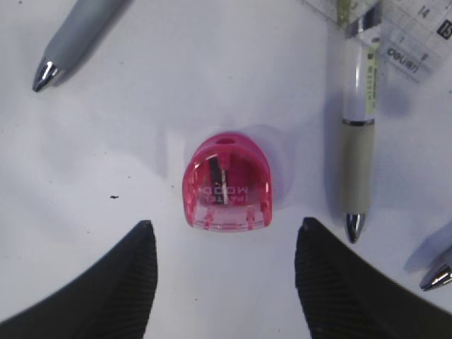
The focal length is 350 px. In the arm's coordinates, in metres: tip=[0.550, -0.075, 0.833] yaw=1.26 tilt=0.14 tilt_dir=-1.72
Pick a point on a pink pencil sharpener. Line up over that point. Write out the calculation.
Pink pencil sharpener: at (227, 185)
Spot straight below the gripper: (229, 196)
Error right in the picture ≈ -0.002 m
Error up in the picture ≈ 0.005 m
Picture right, in the arm's axes = (cos(yaw), sin(yaw)) = (cos(1.26), sin(1.26)) = (0.306, 0.952)
Picture up, in the arm's axes = (-sin(yaw), cos(yaw)) = (-0.952, 0.306)
Move = error right × picture right + error up × picture up = -0.002 × (0.306, 0.952) + 0.005 × (-0.952, 0.306) = (-0.005, 0.000) m
Goal = tip + move = (0.550, -0.075) + (-0.005, 0.000) = (0.545, -0.075) m
Length of the move = √((-0.005)² + 0.000²) = 0.005 m
Lined up before the move (within 0.02 m)? 0.005 < 0.02, so yes
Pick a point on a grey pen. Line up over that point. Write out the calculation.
Grey pen: at (90, 15)
Spot straight below the gripper: (229, 196)
Error right in the picture ≈ -0.054 m
Error up in the picture ≈ 0.066 m
Picture right, in the arm's axes = (cos(yaw), sin(yaw)) = (cos(1.26), sin(1.26)) = (0.306, 0.952)
Picture up, in the arm's axes = (-sin(yaw), cos(yaw)) = (-0.952, 0.306)
Move = error right × picture right + error up × picture up = -0.054 × (0.306, 0.952) + 0.066 × (-0.952, 0.306) = (-0.079, -0.031) m
Goal = tip + move = (0.550, -0.075) + (-0.079, -0.031) = (0.471, -0.106) m
Length of the move = √((-0.079)² + (-0.031)²) = 0.085 m
Lined up before the move (within 0.02 m)? 0.085 ≥ 0.02, so no
